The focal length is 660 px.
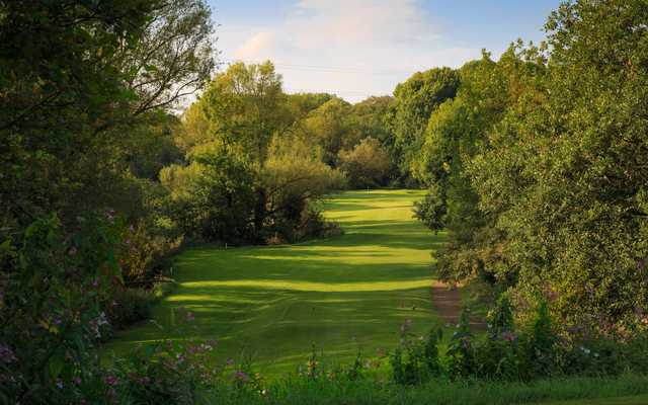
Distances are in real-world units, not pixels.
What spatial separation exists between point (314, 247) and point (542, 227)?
30.8 meters

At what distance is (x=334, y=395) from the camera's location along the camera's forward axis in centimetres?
630

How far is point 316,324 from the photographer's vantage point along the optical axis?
840 inches

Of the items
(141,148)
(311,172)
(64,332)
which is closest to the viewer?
(64,332)

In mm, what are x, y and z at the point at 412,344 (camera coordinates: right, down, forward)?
(1123, 1804, 8367)

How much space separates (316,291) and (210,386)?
2392cm

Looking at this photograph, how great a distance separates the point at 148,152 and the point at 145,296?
5728 millimetres

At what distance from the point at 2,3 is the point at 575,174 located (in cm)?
1245

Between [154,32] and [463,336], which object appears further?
[154,32]

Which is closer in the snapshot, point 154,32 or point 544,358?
point 544,358

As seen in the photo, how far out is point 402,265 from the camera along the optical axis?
38719 mm

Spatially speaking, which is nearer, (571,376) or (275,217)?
(571,376)

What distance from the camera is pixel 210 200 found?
153 feet

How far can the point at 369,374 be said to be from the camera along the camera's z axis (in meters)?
8.39

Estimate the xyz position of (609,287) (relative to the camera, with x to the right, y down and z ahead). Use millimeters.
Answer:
(6124, 1816, 14180)

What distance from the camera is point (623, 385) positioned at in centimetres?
651

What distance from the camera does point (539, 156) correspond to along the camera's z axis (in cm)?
1573

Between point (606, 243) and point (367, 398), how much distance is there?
33.1 feet

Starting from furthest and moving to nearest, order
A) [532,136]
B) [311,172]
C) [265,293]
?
[311,172] → [265,293] → [532,136]

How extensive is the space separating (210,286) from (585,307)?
1986 centimetres

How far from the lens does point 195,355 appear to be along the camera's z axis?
21.5 feet

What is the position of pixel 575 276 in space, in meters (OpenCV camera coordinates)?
(5.50, 1.63, 14.42)

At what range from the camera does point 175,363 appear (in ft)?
19.4
